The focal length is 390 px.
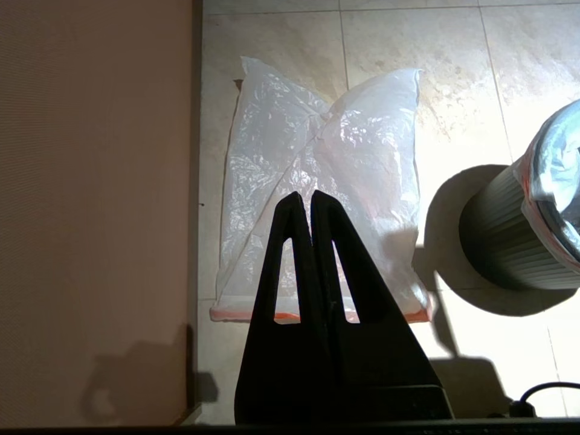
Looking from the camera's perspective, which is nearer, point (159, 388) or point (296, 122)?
point (159, 388)

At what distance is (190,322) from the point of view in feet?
2.14

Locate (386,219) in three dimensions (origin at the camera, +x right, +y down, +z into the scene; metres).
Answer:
(0.156, 0.003, 0.644)

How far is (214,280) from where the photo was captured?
0.72m

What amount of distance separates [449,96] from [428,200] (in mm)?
257

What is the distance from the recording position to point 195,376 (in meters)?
0.66

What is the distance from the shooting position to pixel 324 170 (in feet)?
2.20

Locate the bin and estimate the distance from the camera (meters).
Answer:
(507,242), 0.593 meters

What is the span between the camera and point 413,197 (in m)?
0.64

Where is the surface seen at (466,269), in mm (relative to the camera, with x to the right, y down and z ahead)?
(329, 98, 746)

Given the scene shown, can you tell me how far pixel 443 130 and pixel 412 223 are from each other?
31.5 centimetres

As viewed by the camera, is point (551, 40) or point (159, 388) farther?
point (551, 40)

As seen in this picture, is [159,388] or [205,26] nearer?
[159,388]

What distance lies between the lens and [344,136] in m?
0.66

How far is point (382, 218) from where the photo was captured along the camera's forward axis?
647 millimetres

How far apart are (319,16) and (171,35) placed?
41.7 centimetres

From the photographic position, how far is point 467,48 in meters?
0.92

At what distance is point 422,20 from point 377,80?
0.36 m
